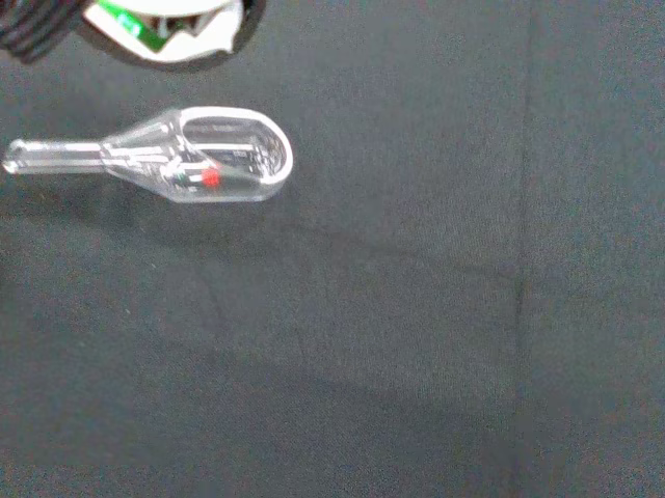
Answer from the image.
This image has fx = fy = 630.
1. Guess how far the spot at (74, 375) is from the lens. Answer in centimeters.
Somewhere near 21.9 cm.
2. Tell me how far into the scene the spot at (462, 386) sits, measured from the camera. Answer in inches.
9.8 in, roughly.
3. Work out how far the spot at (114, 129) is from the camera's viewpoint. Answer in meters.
It's about 0.262 m away.
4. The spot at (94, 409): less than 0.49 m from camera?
Yes.
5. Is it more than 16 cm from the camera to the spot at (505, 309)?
Yes.
